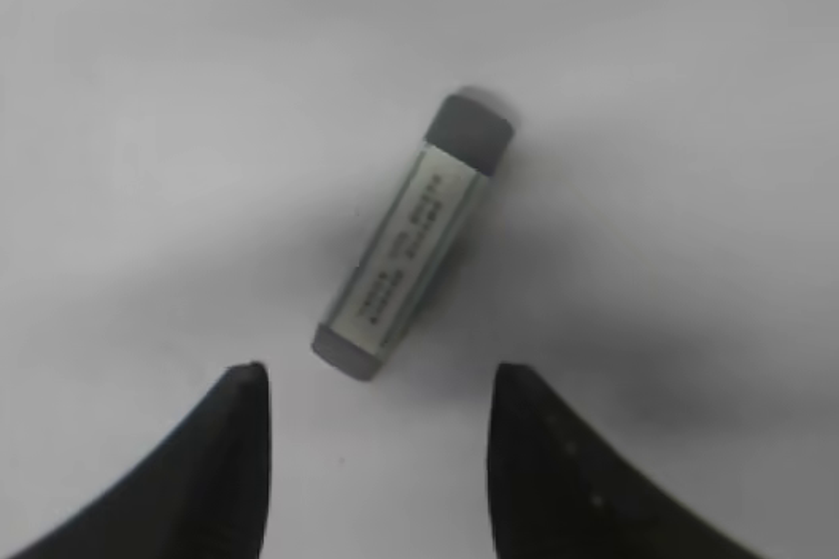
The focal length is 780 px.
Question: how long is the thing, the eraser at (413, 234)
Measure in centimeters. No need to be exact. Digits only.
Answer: 6

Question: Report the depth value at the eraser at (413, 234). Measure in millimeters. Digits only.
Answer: 152

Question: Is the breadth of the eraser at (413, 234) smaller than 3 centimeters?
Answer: yes

